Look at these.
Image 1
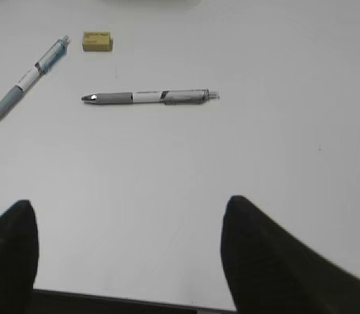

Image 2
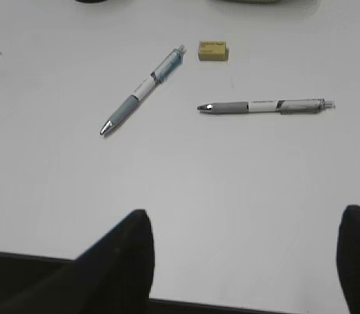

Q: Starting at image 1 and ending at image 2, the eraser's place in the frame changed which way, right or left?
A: Right.
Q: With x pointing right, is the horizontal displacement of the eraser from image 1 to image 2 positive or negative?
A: Positive.
